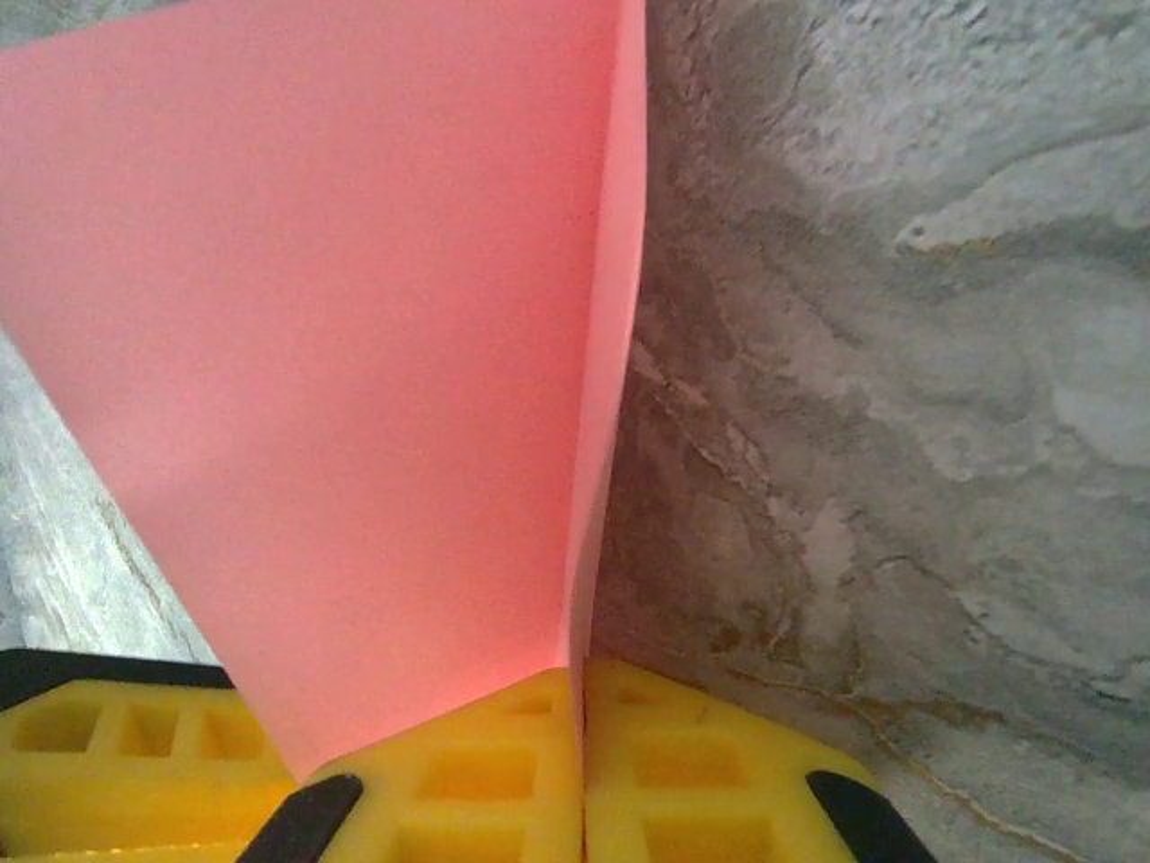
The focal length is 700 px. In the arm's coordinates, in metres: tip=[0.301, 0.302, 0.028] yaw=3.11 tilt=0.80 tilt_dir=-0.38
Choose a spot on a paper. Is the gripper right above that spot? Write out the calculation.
Paper: pixel (320, 238)
Going straight down, the gripper lands at: (636, 667)
Offset right in the image ≈ -0.042 m
Offset up in the image ≈ 0.062 m
Image right, in the arm's axes = (cos(yaw), sin(yaw)) = (cos(3.11), sin(3.11)) = (-1.000, 0.032)
Image up, in the arm's axes = (-sin(yaw), cos(yaw)) = (-0.032, -1.000)
Move = offset right × image right + offset up × image up = -0.042 × (-1.000, 0.032) + 0.062 × (-0.032, -1.000) = (0.040, -0.063) m
Target = tip + move = (0.301, 0.302) + (0.040, -0.063) = (0.341, 0.239) m
Length of the move = √(0.040² + (-0.063)²) = 0.075 m
Lined up (within 0.02 m)? 0.075 ≥ 0.02, so no
